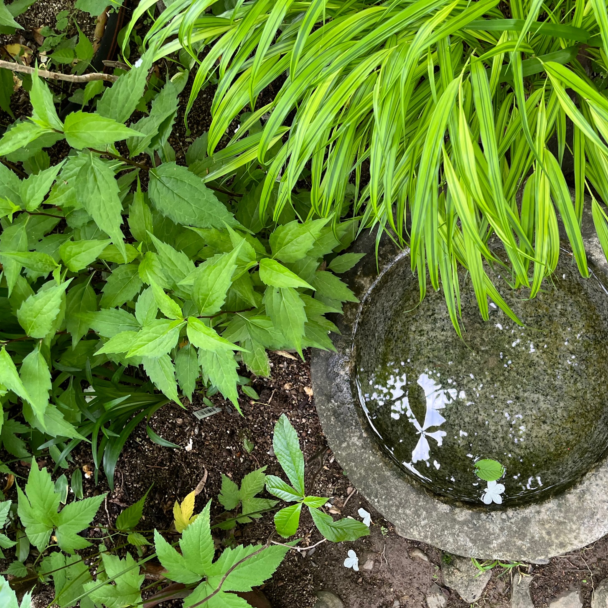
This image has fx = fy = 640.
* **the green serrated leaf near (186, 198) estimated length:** 89 mm
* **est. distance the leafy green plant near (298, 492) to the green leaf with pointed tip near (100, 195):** 324 mm
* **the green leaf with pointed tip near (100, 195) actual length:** 89 mm
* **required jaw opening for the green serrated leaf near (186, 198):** 46 mm
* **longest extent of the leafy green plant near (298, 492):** 124 mm
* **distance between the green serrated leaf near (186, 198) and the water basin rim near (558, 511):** 511 mm
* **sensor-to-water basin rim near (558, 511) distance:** 709 mm
